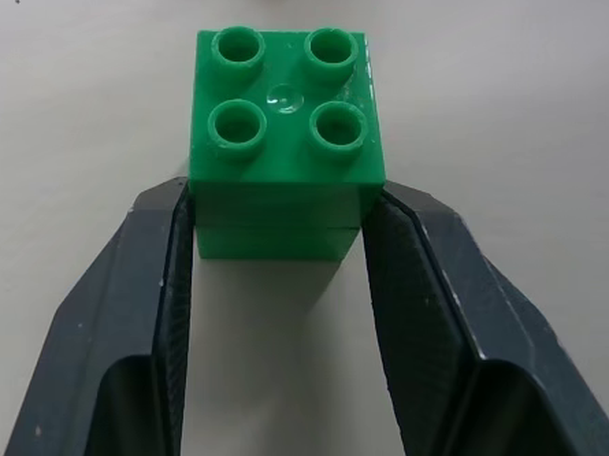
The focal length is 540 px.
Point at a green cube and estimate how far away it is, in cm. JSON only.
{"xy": [286, 147], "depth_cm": 8.3}
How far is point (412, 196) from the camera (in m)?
0.084
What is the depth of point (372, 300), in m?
0.089
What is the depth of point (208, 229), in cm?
9.5
